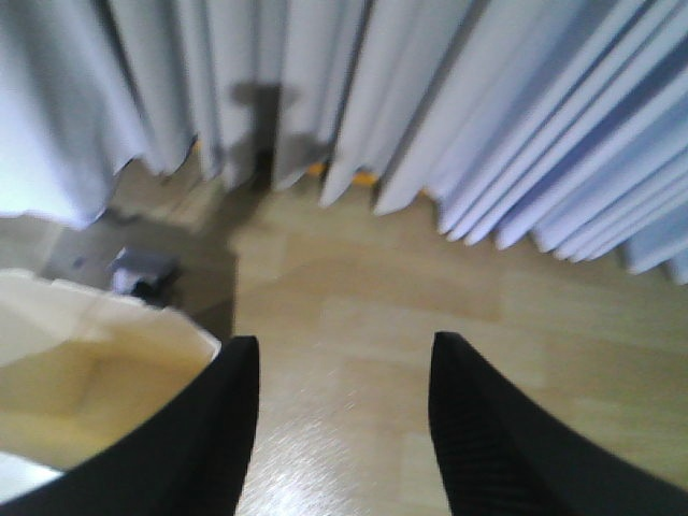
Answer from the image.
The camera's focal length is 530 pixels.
> Pixel <61, 354> is how far from the camera? In cm, please.
86.8 cm
> Could you estimate how far pixel <563, 184> is from the camera? In cm, please.
94.0 cm
> Can you tell if pixel <173, 37> is more than 150 cm away from the camera?
no
> Find the real distance, not the image one, between pixel <123, 283> and pixel <472, 287>. In cm, please.
72.7 cm
